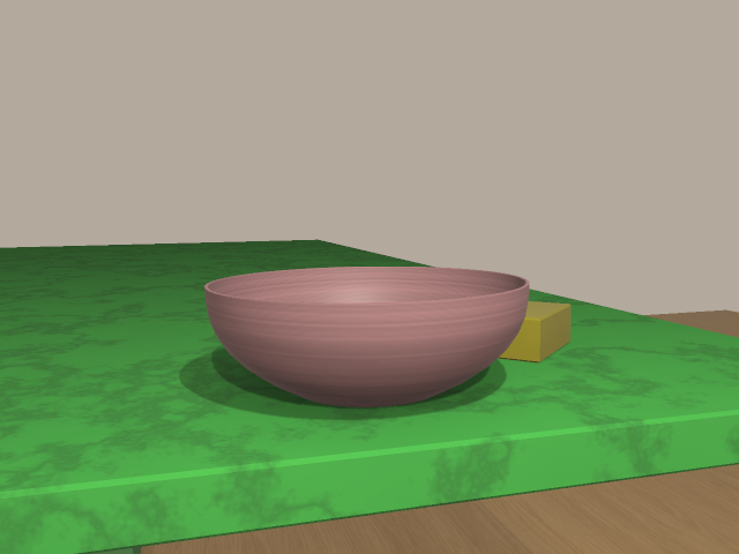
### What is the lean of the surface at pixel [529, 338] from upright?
0°.

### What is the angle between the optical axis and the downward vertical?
84°.

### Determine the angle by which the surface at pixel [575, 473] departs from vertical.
0°.

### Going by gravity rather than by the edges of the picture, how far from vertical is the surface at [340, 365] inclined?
33°.

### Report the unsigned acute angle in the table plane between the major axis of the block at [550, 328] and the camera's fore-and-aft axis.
32°.

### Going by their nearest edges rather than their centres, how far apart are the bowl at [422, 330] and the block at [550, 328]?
2 cm.

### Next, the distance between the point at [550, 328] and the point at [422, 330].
19 cm.

